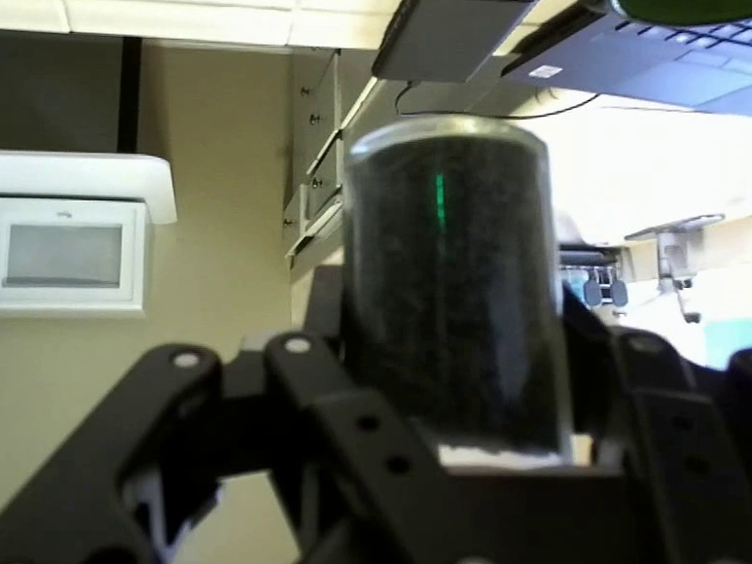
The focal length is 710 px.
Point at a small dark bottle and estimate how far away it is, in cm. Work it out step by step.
Pixel: (454, 274)
Edge pixels: (453, 114), (457, 443)
Apparent size = √((457 - 453)² + (443 - 114)²) = 329 px
Actual size ≈ 6.1 cm
Depth = focal length × actual size / apparent size = 710 × 6.1 / 329 = 13.2 cm
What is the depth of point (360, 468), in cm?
8.7
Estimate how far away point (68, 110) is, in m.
2.082
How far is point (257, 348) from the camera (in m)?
0.131
